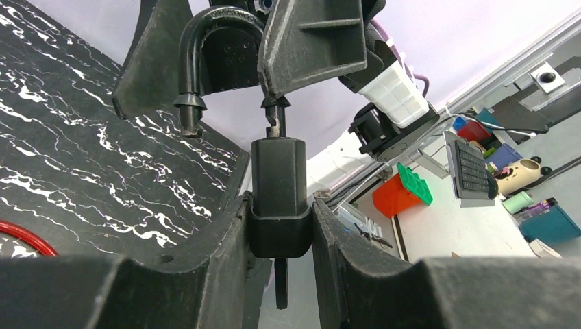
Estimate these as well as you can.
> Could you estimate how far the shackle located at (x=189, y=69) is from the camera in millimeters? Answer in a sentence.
The distance from the camera to the shackle located at (x=189, y=69) is 116 mm.
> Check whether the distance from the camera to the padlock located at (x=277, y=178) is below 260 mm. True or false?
true
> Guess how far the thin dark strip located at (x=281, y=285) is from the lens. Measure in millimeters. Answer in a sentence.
The distance between the lens and the thin dark strip located at (x=281, y=285) is 133 mm.
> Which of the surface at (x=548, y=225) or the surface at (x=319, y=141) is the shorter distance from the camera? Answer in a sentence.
Between the surface at (x=548, y=225) and the surface at (x=319, y=141), the lens is nearest to the surface at (x=319, y=141).
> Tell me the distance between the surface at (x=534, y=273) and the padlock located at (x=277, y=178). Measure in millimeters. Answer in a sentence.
The real-world distance between the surface at (x=534, y=273) and the padlock located at (x=277, y=178) is approximately 93 mm.
